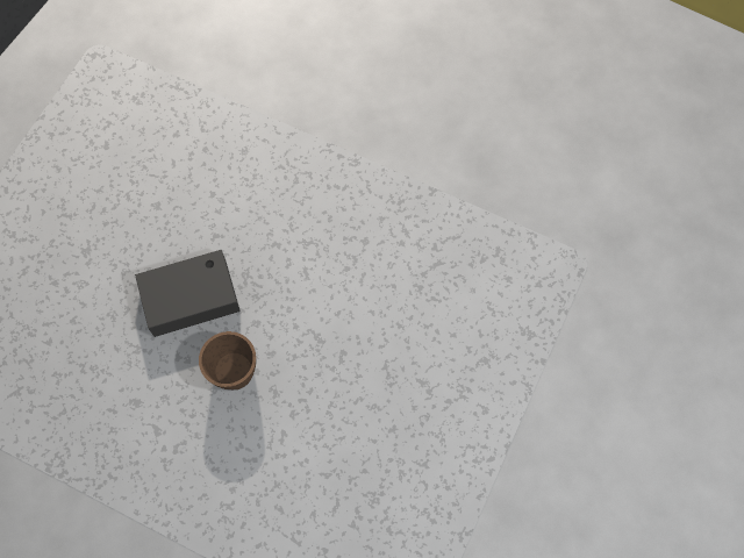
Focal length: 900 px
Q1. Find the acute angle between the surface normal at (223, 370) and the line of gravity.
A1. 0°

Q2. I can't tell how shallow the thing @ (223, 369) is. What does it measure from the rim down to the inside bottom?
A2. 3.4 cm

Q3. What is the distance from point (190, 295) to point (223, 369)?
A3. 6.9 cm

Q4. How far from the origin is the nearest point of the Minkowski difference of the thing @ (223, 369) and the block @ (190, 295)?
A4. 2.9 cm

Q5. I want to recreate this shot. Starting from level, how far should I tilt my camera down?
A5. 69°

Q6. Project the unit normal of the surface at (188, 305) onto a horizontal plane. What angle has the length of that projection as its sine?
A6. 0°

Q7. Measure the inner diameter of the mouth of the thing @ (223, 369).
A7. 4.2 cm

